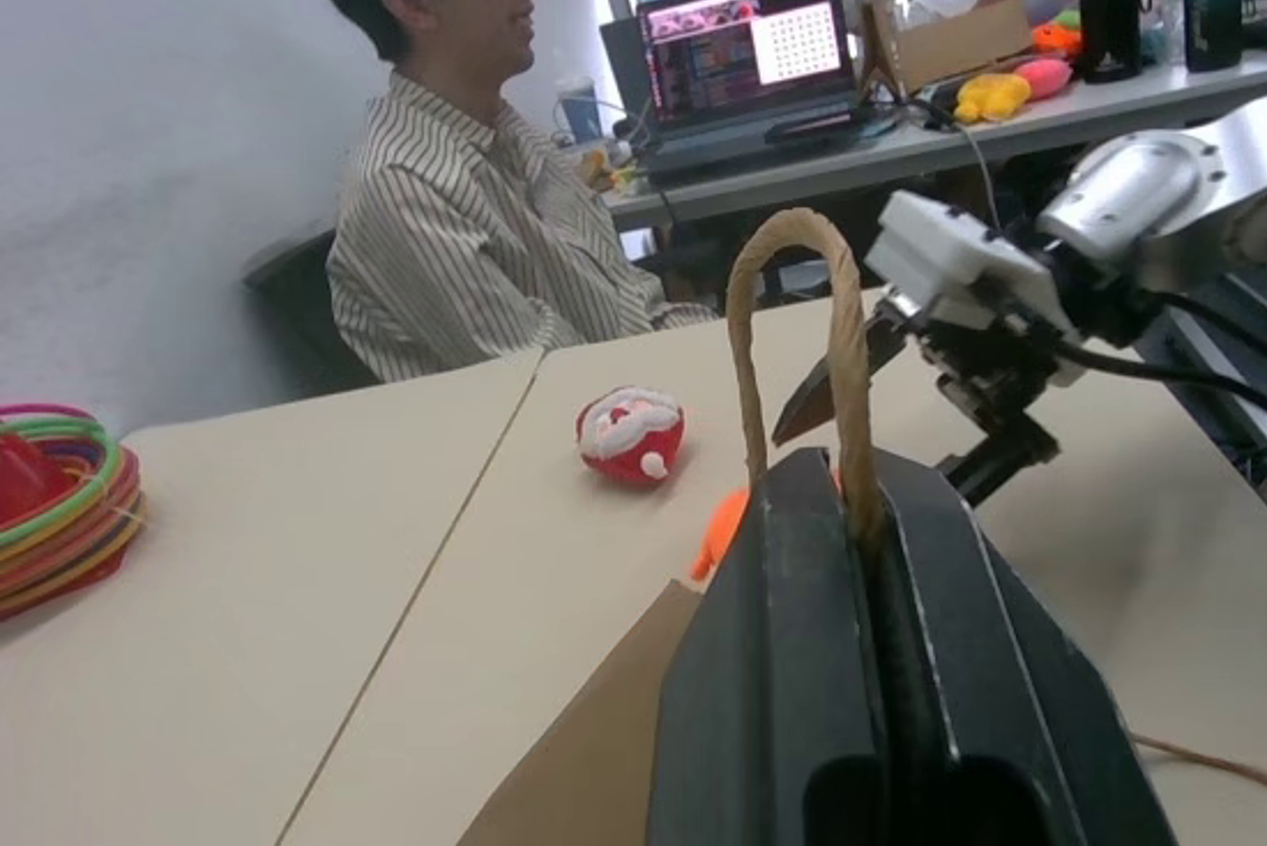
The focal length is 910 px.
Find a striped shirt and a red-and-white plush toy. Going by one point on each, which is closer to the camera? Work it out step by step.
Striped shirt: at (473, 254), depth ≈ 87.8 cm
Red-and-white plush toy: at (632, 432), depth ≈ 53.3 cm
Compare the depths: 53.3 < 87.8
Answer: red-and-white plush toy
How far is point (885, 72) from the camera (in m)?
1.32
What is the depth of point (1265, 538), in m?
0.38
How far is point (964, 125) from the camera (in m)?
1.18
